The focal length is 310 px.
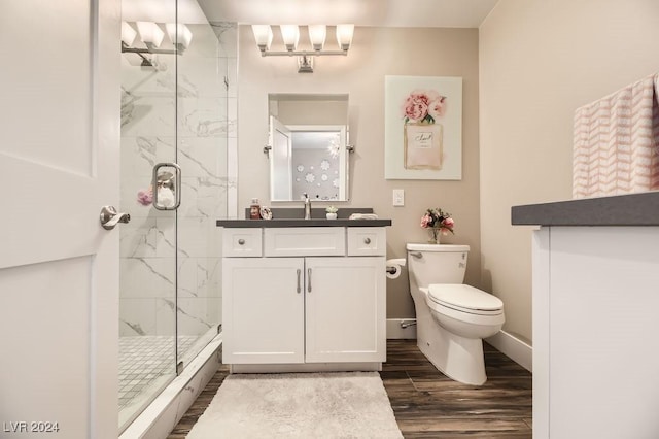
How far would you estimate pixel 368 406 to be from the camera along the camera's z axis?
1.47 metres

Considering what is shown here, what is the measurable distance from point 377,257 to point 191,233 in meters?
1.16

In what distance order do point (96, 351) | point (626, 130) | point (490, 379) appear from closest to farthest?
point (96, 351) → point (626, 130) → point (490, 379)

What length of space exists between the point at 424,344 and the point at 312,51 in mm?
2236

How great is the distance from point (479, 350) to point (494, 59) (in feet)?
6.44

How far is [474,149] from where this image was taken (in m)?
2.44

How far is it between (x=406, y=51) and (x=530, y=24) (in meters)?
0.84

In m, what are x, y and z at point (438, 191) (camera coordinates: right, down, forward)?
(0.84, -0.22, 2.42)

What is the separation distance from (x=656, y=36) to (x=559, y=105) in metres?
0.48

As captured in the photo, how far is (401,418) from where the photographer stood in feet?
4.55

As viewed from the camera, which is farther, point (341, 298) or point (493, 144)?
point (493, 144)

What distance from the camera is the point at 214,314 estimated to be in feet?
7.06

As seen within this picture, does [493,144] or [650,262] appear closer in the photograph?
[650,262]

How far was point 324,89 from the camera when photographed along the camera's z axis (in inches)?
94.4

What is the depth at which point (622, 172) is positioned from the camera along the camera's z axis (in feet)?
3.63

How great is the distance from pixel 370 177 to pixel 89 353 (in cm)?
199

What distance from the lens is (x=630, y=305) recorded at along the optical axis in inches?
17.2

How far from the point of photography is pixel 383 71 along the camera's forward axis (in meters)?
2.41

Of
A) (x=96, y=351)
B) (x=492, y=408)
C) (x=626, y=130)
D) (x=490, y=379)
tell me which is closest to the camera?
(x=96, y=351)

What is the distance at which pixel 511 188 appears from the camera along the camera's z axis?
204 centimetres

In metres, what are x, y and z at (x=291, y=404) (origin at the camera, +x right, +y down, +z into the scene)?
(-0.18, 0.88, 1.49)

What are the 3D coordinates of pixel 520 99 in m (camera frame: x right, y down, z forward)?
(1.19, -0.75, 1.95)

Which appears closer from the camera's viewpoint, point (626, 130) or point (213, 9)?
point (626, 130)
